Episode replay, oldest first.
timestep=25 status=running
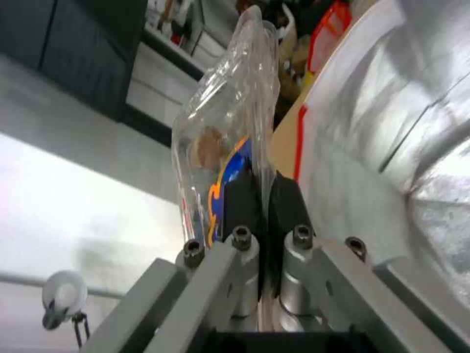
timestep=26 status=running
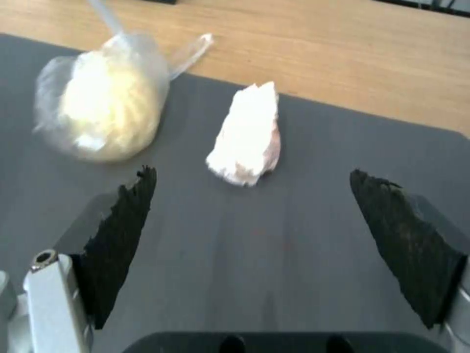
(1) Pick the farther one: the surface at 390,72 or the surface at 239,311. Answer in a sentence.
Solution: The surface at 390,72 is deeper.
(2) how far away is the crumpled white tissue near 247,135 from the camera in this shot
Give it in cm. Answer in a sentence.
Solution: Its depth is about 20.8 centimetres.
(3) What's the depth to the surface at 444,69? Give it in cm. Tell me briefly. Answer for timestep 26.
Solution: Estimated at 36.2 centimetres.
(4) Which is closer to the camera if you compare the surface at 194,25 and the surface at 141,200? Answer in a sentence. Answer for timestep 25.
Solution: That would be the surface at 141,200.
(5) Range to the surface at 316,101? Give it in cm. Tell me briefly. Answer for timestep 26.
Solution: 28.7 centimetres.
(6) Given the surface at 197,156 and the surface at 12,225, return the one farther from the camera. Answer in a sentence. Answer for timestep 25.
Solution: The surface at 12,225 is the more distant one.
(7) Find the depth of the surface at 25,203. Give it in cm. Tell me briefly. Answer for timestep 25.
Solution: 71.8 centimetres or so.
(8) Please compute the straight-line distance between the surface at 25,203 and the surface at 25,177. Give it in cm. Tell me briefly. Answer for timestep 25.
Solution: Close to 8.9 centimetres.
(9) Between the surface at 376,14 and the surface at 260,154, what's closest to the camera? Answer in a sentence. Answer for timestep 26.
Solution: The surface at 260,154 is nearer.
